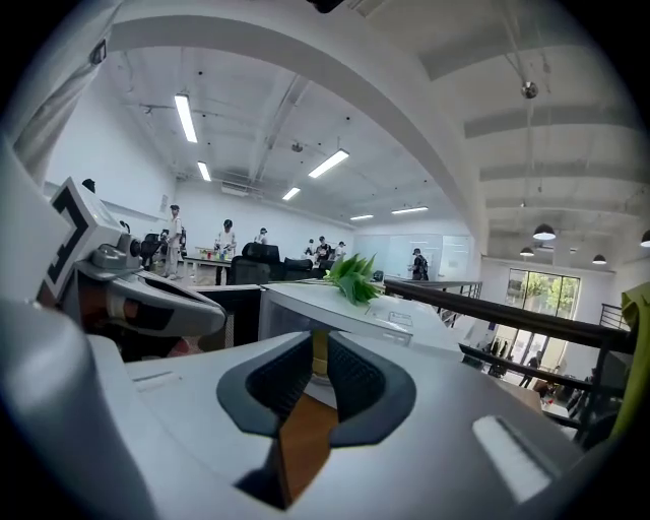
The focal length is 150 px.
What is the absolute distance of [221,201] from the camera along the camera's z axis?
14.829 ft

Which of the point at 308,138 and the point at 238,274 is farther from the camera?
the point at 308,138

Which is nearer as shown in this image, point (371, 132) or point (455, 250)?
point (371, 132)

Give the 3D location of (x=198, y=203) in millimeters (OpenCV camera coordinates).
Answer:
(-4161, -1773, 4136)

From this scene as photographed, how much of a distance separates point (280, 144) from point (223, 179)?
251.9cm

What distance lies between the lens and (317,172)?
9.550 ft

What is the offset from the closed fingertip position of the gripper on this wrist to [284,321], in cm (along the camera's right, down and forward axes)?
(-11.6, 15.3, 35.3)

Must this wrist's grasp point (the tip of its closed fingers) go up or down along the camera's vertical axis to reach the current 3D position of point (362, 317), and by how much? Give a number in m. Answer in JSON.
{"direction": "down", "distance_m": 0.056}

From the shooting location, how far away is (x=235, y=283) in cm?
126.1

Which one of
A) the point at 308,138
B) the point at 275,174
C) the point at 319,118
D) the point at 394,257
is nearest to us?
the point at 319,118

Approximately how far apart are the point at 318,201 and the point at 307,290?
19.939 ft

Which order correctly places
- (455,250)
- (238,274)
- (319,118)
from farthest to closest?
(455,250) > (319,118) > (238,274)

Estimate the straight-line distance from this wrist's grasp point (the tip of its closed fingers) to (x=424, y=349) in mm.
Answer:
185

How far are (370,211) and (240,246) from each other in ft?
16.542

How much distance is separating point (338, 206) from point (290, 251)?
267.3cm

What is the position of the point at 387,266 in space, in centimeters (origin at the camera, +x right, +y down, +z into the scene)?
(226.4, 34.7, 520.9)

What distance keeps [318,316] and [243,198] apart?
18.974 feet

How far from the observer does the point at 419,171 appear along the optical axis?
10.762 feet

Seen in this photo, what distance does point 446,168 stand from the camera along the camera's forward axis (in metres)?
1.153

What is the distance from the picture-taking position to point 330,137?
277.8 centimetres

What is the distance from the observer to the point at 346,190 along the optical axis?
506.2 cm

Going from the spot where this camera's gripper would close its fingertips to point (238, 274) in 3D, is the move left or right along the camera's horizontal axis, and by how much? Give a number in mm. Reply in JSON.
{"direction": "left", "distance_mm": 764}

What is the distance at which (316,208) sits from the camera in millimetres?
6047

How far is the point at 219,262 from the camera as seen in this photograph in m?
2.323

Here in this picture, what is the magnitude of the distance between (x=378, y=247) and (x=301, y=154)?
4.072 meters

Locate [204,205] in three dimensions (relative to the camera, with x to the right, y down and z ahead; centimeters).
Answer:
(-396.9, -171.1, 424.3)
